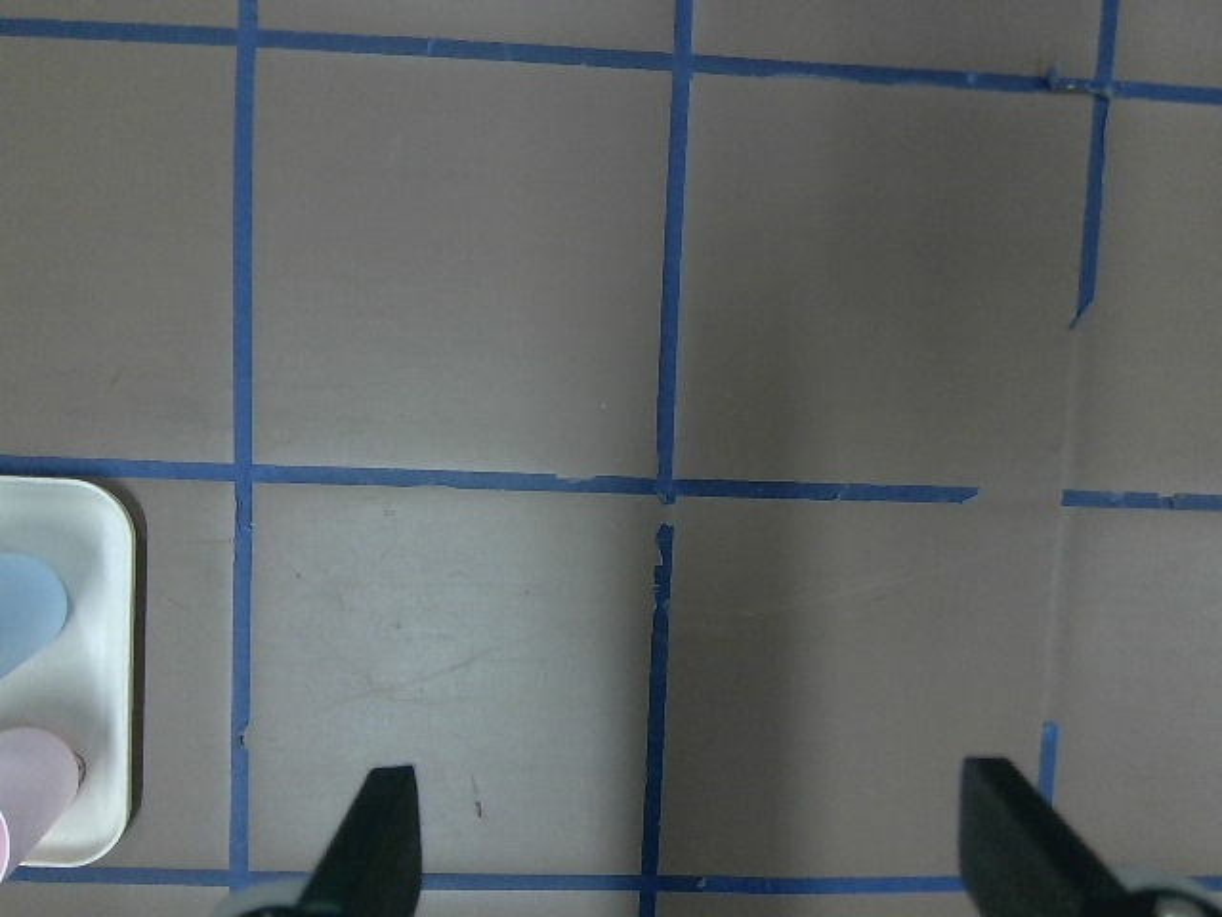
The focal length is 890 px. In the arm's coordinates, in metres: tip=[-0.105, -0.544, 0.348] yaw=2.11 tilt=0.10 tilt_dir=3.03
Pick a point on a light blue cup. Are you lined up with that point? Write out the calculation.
Light blue cup: pixel (31, 591)
Going straight down, the gripper lands at: (605, 542)
Error right in the image ≈ -0.305 m
Error up in the image ≈ -0.013 m
Image right, in the arm's axes = (cos(yaw), sin(yaw)) = (cos(2.11), sin(2.11)) = (-0.513, 0.858)
Image up, in the arm's axes = (-sin(yaw), cos(yaw)) = (-0.858, -0.513)
Move = error right × image right + error up × image up = -0.305 × (-0.513, 0.858) + (-0.013) × (-0.858, -0.513) = (0.168, -0.255) m
New position = tip + move = (-0.105, -0.544) + (0.168, -0.255) = (0.063, -0.799) m
Distance to move = √(0.168² + (-0.255)²) = 0.305 m
Lined up (within 0.02 m)? 0.305 ≥ 0.02, so no
